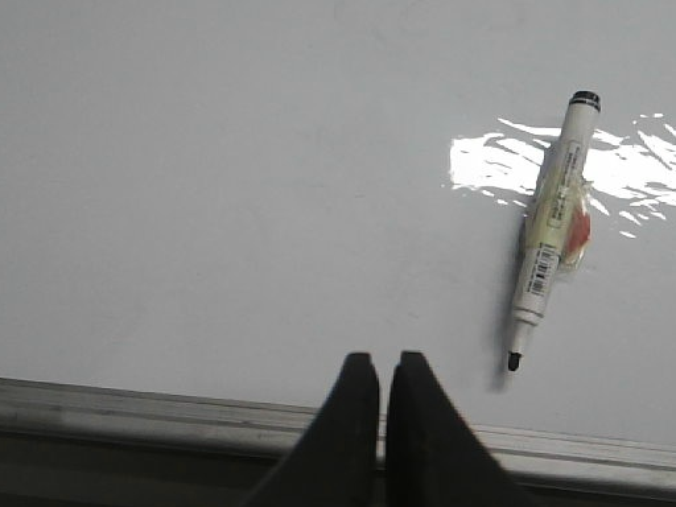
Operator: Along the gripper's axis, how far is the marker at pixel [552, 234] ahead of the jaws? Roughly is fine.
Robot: ~0.18 m
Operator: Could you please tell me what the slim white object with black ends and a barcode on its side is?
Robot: A marker pen
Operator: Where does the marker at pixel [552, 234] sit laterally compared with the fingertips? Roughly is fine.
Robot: Right by 0.08 m
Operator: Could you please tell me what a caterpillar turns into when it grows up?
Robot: A caterpillar turns into a butterfly or a moth.
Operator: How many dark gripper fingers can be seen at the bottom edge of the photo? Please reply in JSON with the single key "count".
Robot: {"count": 2}
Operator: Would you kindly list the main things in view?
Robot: Marker, crinkled clear wrapper, pale surface, metal edge, gripper fingers
